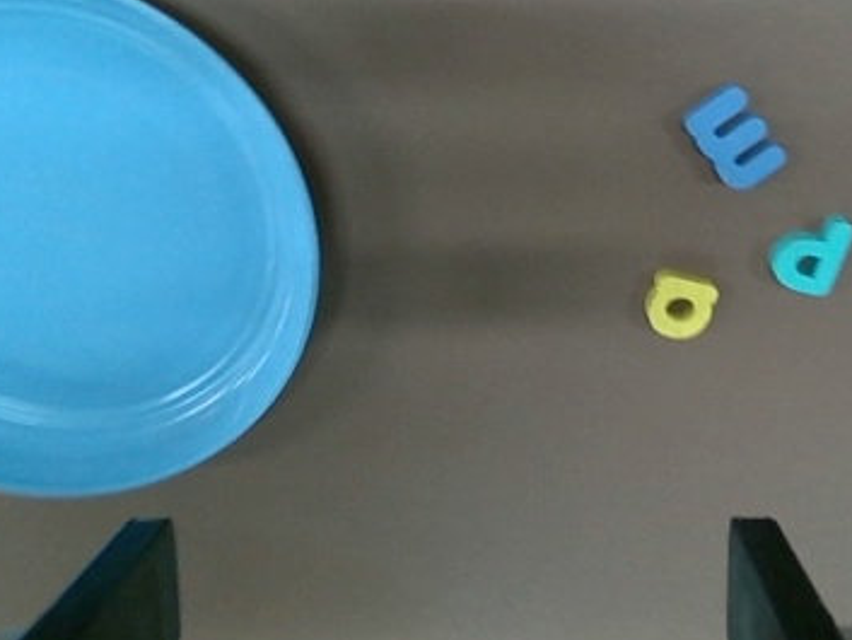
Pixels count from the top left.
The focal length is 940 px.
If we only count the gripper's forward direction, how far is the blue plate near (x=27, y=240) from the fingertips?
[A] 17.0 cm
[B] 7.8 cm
[A]
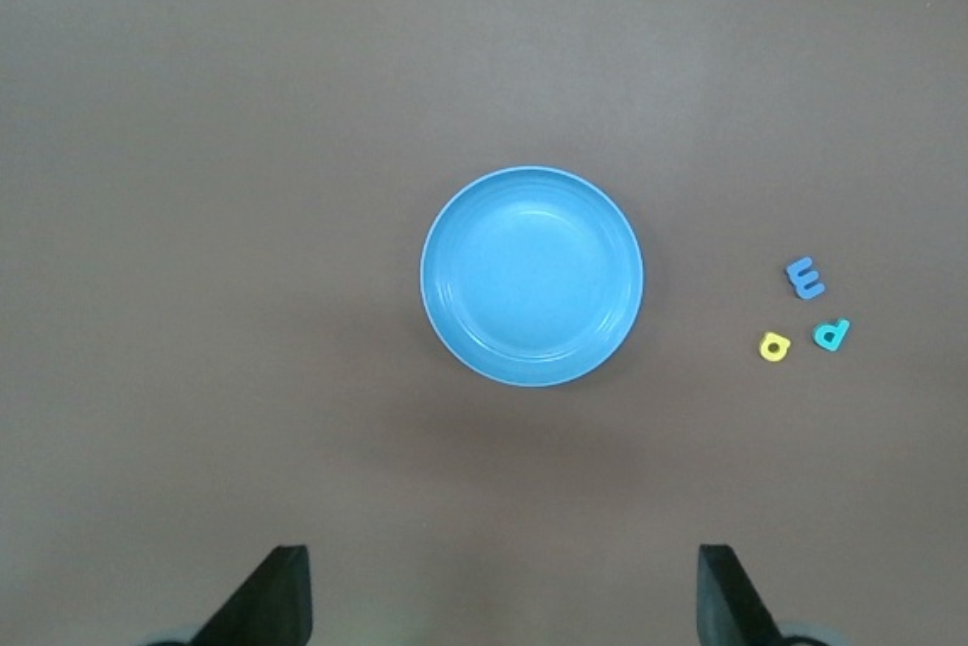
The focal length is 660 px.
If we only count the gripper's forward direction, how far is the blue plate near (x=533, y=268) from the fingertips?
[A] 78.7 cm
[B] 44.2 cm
[B]
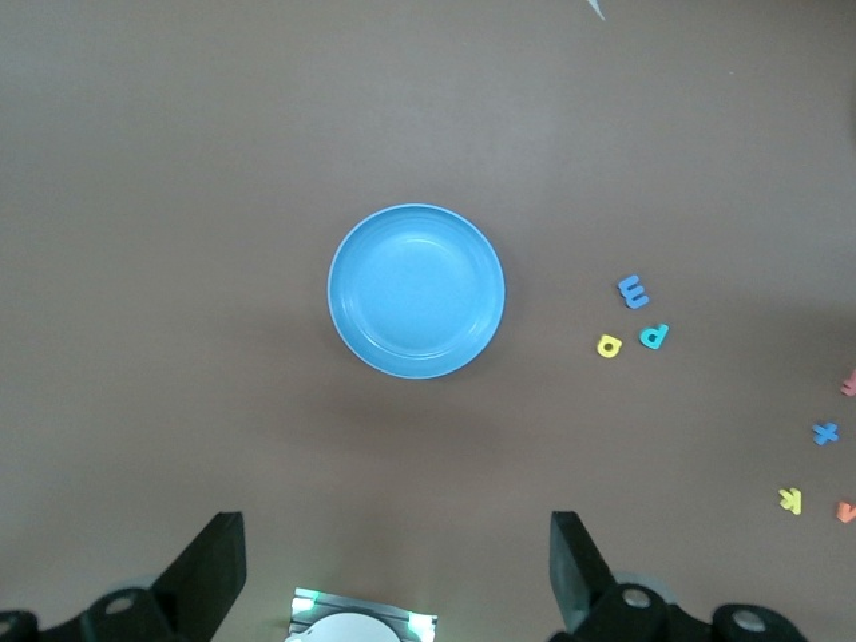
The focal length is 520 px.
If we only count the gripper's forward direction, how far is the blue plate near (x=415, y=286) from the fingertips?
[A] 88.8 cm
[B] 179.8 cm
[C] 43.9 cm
[C]
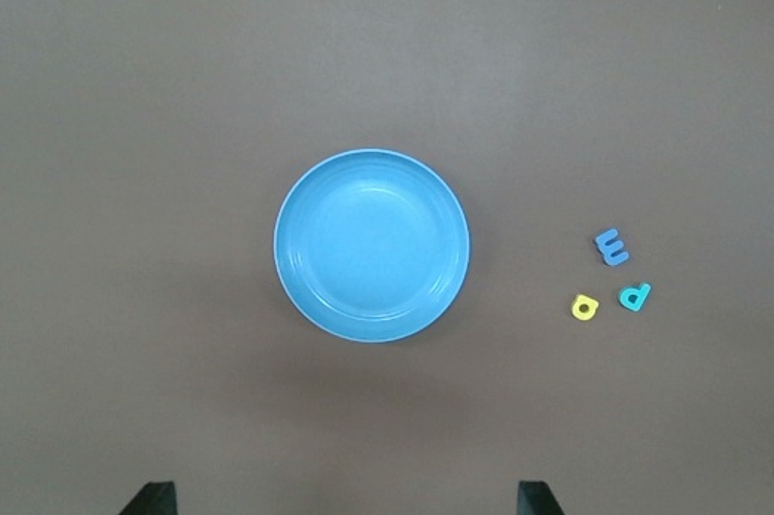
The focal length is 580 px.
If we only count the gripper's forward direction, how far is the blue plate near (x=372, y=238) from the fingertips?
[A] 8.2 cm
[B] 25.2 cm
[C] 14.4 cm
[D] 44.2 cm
[D]
